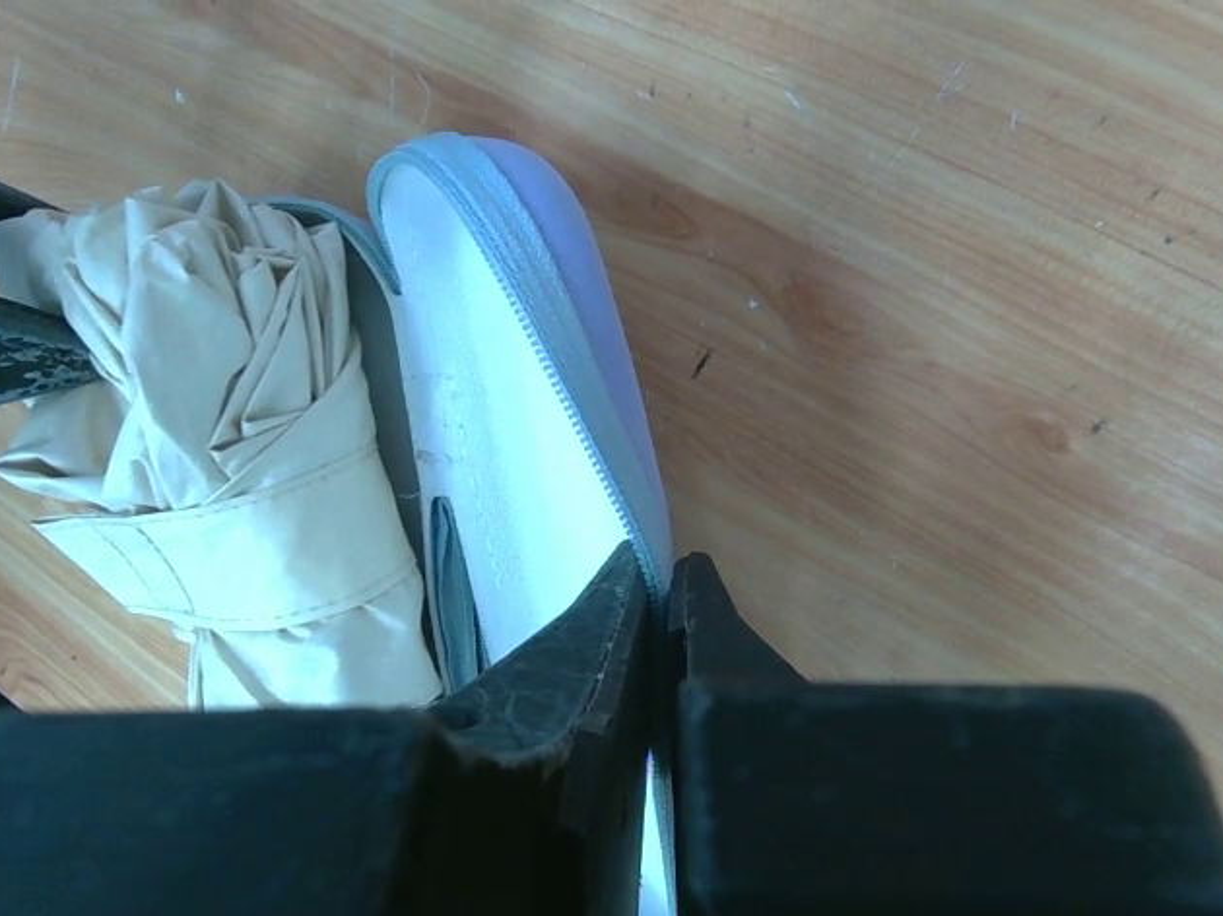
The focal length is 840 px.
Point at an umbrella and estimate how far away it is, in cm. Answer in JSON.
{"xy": [241, 542], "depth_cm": 16.2}
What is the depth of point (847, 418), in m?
0.172
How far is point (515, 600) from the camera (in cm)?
17.6
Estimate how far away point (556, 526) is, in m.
0.166
